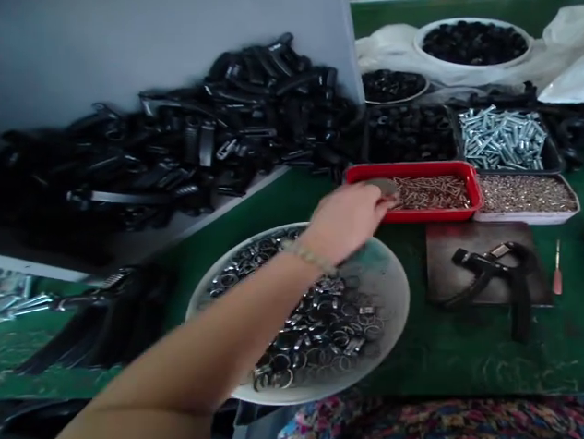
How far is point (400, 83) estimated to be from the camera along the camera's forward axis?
0.585 metres

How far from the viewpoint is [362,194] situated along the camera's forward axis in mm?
272

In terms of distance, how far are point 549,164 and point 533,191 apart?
0.093 metres

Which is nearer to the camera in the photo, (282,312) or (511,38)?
(282,312)

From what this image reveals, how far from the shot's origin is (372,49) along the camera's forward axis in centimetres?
62.9

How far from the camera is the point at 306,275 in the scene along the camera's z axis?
0.229 m

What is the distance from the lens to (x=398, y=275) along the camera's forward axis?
36.4 cm

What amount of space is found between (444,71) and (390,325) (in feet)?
2.311

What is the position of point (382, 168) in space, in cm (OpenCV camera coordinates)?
(14.4, -10.7, 42.9)

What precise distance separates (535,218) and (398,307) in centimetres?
26.1

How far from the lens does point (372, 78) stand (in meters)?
0.628

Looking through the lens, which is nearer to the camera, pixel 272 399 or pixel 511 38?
pixel 272 399

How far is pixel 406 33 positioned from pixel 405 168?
0.560 m

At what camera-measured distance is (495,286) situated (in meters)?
0.311

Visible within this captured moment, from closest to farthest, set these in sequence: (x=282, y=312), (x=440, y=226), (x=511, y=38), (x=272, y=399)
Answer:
(x=282, y=312)
(x=272, y=399)
(x=440, y=226)
(x=511, y=38)

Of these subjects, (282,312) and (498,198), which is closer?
(282,312)

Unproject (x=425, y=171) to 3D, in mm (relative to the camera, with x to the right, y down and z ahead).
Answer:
(212, -101, 412)

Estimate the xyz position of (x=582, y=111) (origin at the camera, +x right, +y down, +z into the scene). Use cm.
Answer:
(53.0, -26.7, 37.7)

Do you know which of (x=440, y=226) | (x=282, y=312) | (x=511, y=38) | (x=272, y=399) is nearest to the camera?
(x=282, y=312)

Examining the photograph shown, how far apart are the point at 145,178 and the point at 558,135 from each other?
697 millimetres

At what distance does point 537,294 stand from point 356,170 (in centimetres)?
34.0

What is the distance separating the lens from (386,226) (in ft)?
1.427

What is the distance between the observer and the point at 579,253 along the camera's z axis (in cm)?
30.3
